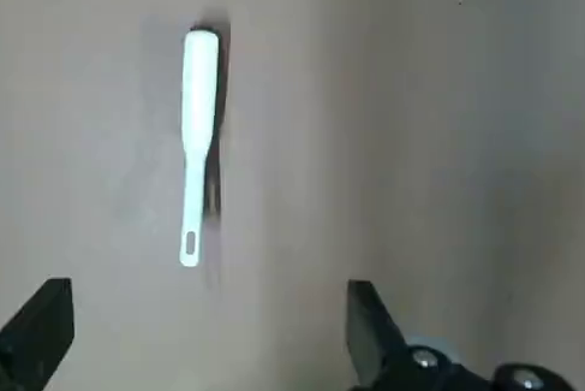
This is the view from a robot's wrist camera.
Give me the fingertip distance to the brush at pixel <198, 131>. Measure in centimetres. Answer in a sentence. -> The gap between the jaw tips and the brush at pixel <198, 131> is about 41.5 centimetres.
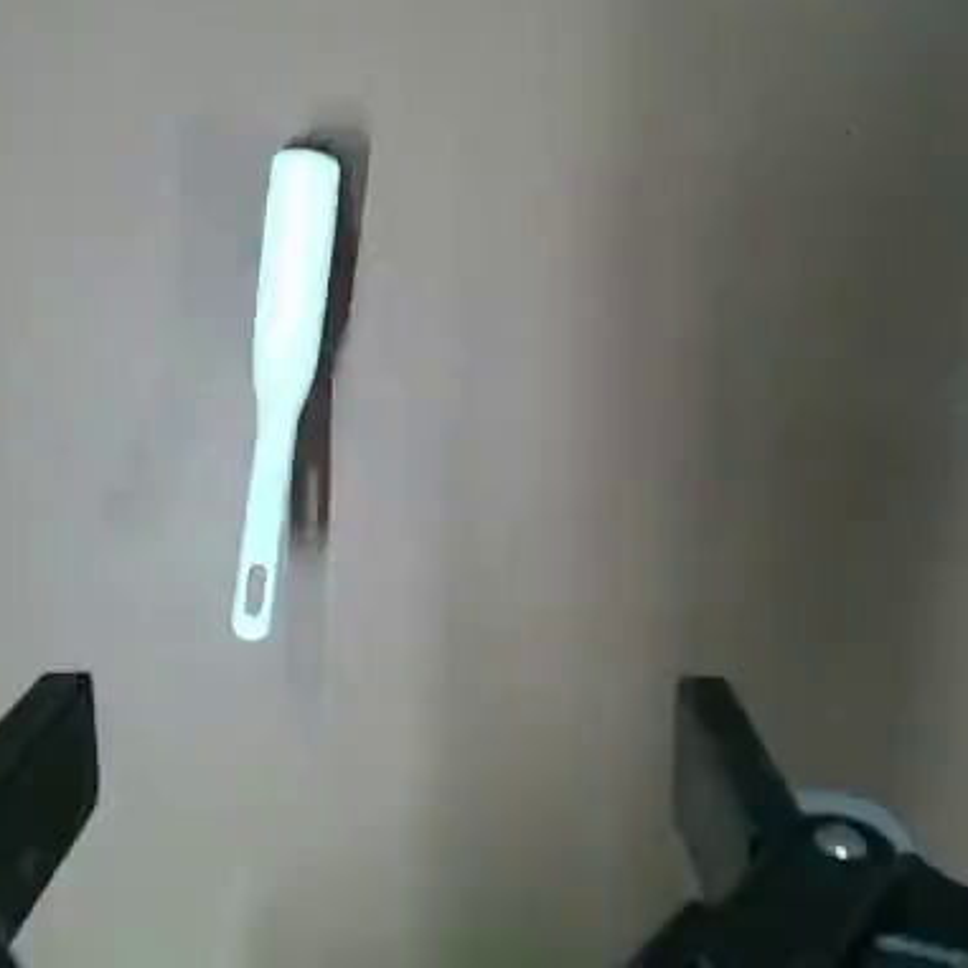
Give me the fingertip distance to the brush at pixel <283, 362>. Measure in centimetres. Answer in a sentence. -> The gap between the jaw tips and the brush at pixel <283, 362> is about 42.7 centimetres.
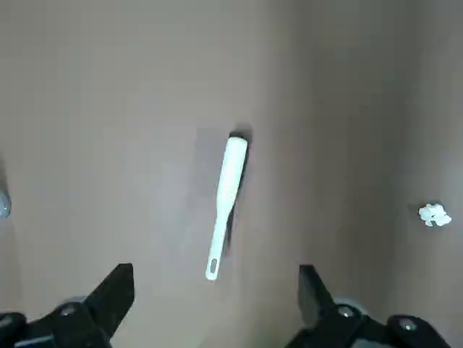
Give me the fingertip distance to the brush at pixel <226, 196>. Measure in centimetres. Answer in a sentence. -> The gap between the jaw tips and the brush at pixel <226, 196> is about 40.6 centimetres.
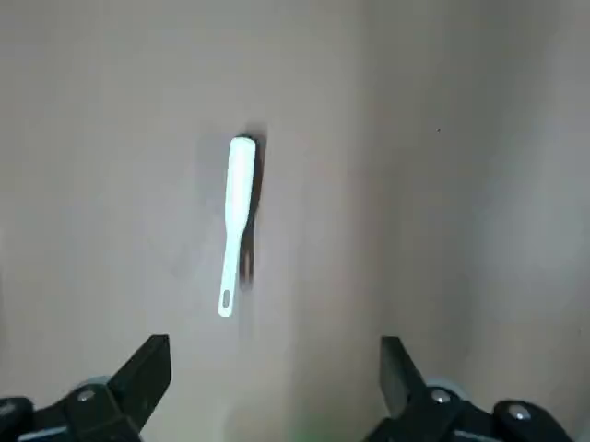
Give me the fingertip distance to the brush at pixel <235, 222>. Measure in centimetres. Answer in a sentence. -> The gap between the jaw tips and the brush at pixel <235, 222> is about 42.5 centimetres.
